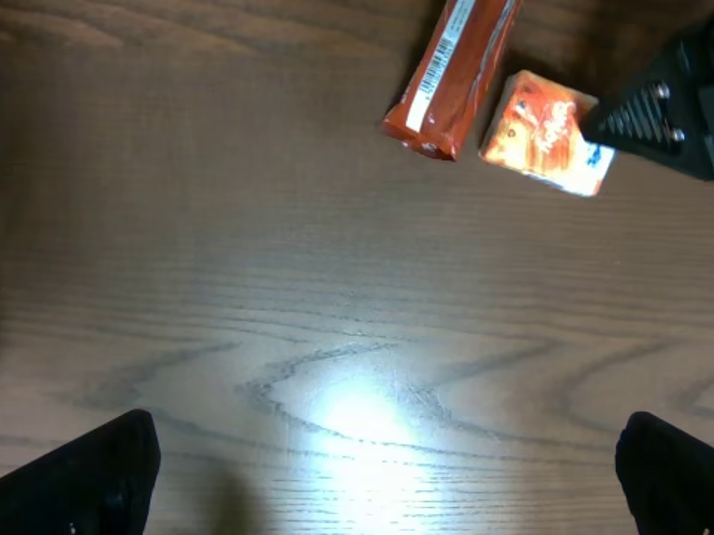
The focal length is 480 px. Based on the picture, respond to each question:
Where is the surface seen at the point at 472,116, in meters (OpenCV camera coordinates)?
(0.069, -0.090, 0.283)

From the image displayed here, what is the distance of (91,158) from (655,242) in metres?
0.37

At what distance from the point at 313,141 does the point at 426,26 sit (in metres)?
0.10

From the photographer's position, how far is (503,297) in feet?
1.05

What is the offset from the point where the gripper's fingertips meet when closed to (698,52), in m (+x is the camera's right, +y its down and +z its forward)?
(0.131, -0.120, 0.088)

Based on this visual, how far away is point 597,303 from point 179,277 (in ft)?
0.92

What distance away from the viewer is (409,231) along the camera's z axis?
1.026 ft

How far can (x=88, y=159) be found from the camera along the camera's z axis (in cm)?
30.5

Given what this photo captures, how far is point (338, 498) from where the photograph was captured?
13.46 inches

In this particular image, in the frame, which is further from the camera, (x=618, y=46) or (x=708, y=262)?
(x=708, y=262)

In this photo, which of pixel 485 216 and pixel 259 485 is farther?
pixel 259 485

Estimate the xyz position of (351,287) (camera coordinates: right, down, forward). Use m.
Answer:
(-0.003, 0.013, 0.318)

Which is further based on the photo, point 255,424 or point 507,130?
point 255,424

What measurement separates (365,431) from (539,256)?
16.9 cm

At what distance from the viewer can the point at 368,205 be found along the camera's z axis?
31.0 centimetres

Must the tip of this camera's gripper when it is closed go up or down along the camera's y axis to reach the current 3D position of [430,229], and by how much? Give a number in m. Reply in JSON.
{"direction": "up", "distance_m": 0.059}

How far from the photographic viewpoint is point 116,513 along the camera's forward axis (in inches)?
3.42

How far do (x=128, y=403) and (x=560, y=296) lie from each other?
0.30 meters

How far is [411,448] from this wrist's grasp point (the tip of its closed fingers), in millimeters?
261

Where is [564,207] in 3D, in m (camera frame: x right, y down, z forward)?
(0.137, -0.040, 0.311)

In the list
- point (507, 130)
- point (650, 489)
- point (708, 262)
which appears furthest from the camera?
point (708, 262)

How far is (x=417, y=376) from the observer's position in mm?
328

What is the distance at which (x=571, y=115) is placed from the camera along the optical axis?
0.893 ft

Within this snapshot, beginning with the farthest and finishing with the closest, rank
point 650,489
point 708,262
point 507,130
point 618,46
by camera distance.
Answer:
point 708,262
point 618,46
point 507,130
point 650,489

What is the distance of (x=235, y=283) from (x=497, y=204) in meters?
0.18

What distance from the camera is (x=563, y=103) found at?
0.27 metres

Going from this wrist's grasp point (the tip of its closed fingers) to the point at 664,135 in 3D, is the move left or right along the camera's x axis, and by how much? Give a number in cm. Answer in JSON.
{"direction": "right", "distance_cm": 13.9}
